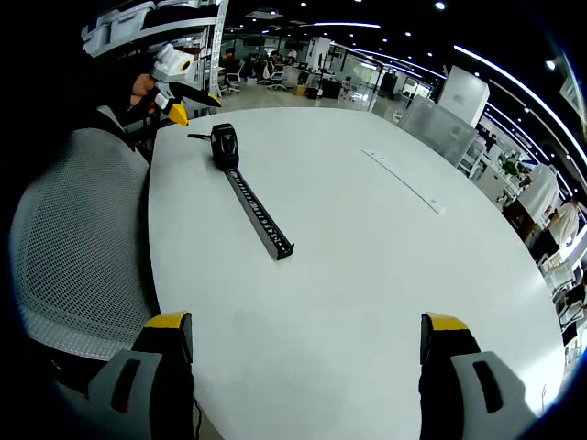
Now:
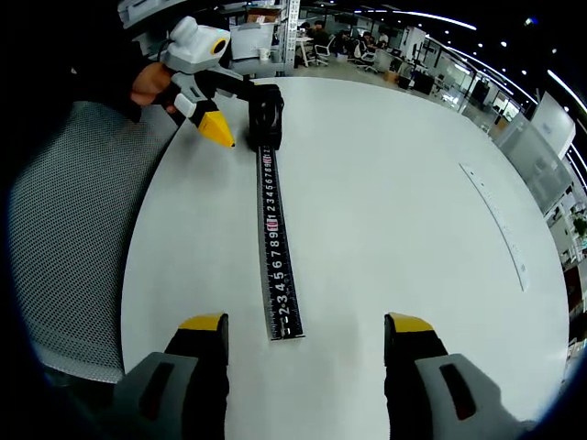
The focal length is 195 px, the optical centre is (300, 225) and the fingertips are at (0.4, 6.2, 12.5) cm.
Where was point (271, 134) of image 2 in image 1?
[232, 157]
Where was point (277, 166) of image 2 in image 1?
[243, 178]
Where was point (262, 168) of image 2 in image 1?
[234, 180]
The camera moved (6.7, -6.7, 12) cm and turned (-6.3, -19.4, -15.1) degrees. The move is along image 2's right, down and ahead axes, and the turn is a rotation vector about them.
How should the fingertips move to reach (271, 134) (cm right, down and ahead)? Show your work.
In image 1: (232, 157)
Lens distortion: too large to triangulate
Depth by eye ≈ 23.5 cm
Right of the camera ≈ -3.8 cm
Down from the camera ≈ -12.0 cm
Offset = (right, down, depth) − fingertips = (-3.8, -12.0, 23.5) − (0.4, 6.2, 12.5) = (-4.2, -18.2, 11.0) cm
Between the fingers? no
